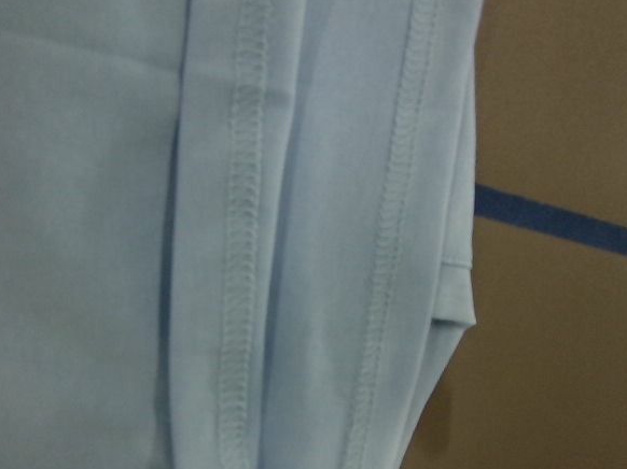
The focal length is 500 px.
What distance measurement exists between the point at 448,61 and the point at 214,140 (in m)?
0.072

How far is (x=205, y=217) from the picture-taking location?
125mm

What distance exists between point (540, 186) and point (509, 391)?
70mm

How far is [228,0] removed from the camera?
0.122 metres

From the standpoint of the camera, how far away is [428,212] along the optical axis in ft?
0.485

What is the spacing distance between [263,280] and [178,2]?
0.236ft

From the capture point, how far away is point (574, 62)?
0.165 metres

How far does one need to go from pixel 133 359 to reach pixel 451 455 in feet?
0.351

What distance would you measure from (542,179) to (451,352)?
0.212 ft

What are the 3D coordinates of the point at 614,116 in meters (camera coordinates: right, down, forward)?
(0.105, -0.041, 0.173)

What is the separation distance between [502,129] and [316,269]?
76 mm

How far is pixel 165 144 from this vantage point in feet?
0.402

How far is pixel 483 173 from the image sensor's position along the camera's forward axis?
15.7 centimetres

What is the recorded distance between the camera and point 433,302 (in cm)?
15.0

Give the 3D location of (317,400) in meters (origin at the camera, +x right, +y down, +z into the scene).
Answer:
(0.001, 0.047, 0.141)

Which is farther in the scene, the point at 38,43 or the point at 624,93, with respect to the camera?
the point at 624,93

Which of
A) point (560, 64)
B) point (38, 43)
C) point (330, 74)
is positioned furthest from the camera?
point (560, 64)

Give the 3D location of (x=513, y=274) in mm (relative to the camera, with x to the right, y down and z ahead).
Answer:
(66, 13, 165)

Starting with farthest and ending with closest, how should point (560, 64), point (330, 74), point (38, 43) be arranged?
point (560, 64) > point (330, 74) > point (38, 43)

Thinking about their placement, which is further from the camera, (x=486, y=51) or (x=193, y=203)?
(x=486, y=51)

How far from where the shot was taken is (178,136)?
4.85 inches

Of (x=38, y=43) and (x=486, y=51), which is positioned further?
(x=486, y=51)

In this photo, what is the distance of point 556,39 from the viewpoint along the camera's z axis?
162mm
